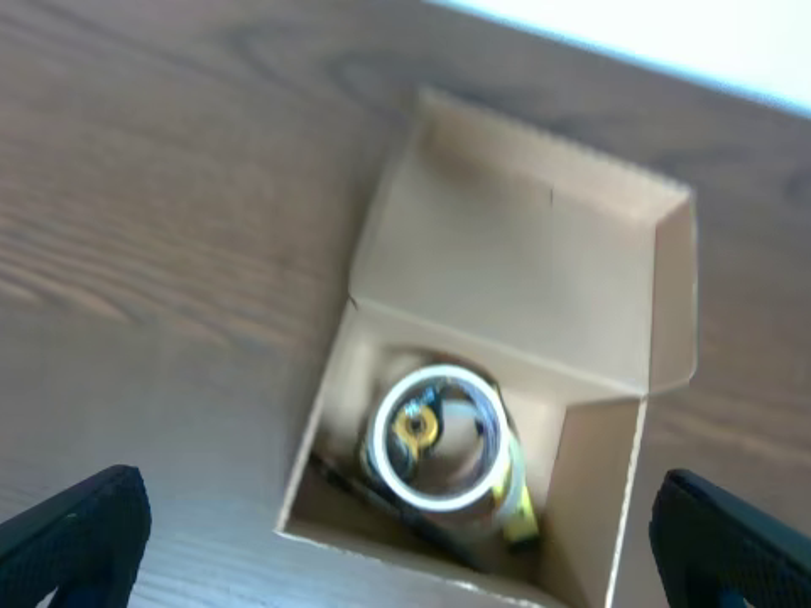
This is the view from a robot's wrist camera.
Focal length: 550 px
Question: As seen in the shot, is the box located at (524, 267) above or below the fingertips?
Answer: above

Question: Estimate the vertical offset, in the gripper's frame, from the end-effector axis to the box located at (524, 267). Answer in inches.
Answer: 2.4 in down

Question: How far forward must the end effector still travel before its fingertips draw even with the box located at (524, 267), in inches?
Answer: around 10.0 in

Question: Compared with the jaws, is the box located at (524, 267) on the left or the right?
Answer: right

